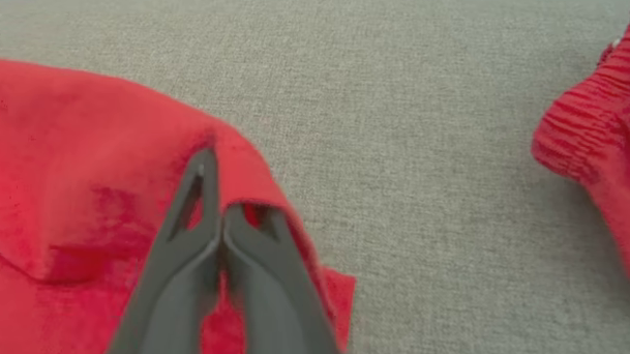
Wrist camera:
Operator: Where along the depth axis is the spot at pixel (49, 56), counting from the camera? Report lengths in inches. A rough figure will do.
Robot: Estimated at 10 in.
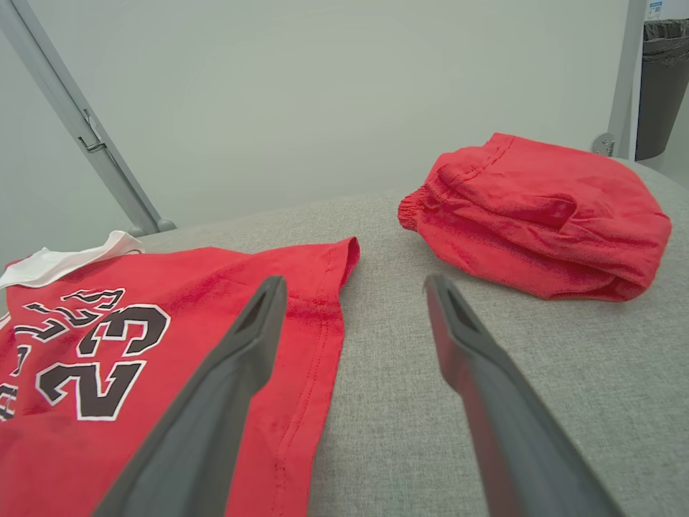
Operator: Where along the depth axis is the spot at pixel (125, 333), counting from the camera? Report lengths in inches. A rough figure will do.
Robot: Estimated at 10 in.
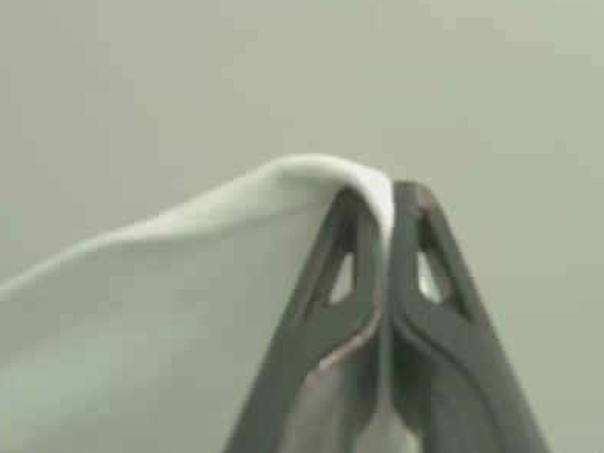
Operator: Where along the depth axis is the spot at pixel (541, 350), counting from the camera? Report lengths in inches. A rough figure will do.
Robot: Estimated at 31 in.
